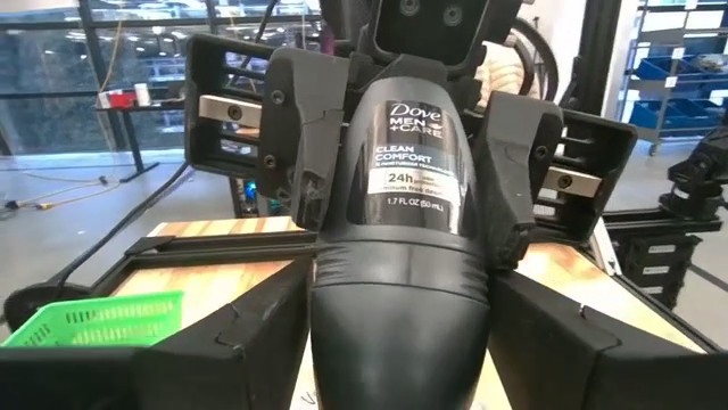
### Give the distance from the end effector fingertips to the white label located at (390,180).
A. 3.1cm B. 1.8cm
A

